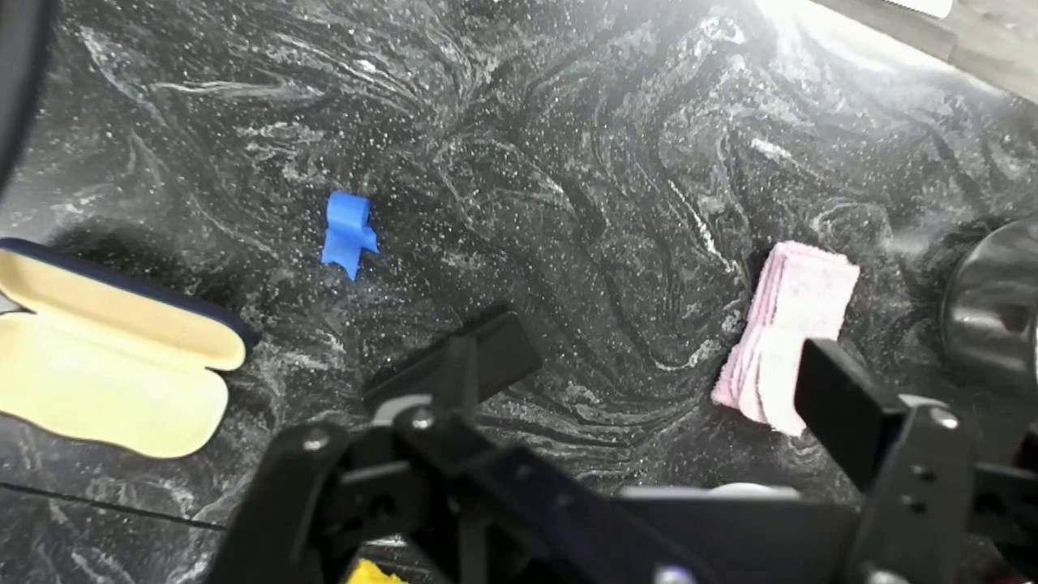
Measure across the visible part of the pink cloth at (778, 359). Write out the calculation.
Actual size ≈ 14.0 cm
Edges: (754, 420), (823, 251)
Apparent size = √((823 − 754)² + (420 − 251)²) = 183 px
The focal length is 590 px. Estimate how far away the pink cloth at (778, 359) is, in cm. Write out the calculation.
Depth = focal length × actual size ÷ apparent size = 590 × 14.0 ÷ 183 = 45.1 cm
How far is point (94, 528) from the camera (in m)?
0.41
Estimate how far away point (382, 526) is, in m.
0.12
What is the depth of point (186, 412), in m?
0.39
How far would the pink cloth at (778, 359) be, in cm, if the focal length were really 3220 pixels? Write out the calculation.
Depth = focal length × actual size ÷ apparent size = 3220 × 14.0 ÷ 183 = 246.3 cm
